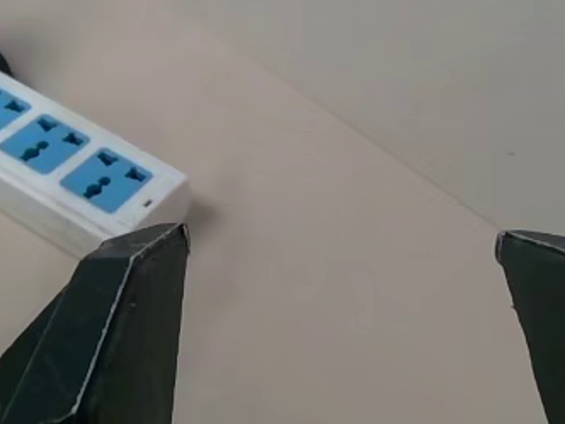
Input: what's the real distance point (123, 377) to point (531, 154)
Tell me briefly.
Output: Measured point to point, point (123, 377) and point (531, 154) are 16.5 in apart.
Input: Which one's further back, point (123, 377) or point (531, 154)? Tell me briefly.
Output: When point (123, 377) and point (531, 154) are compared by camera distance, the farther is point (531, 154).
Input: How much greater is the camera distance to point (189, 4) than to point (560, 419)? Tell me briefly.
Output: Compared with point (560, 419), point (189, 4) is farther from the lens by 16.5 in.
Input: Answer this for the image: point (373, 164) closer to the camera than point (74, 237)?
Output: No.
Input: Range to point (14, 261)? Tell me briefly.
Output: Seen from the camera, point (14, 261) lies at a depth of 13.2 in.
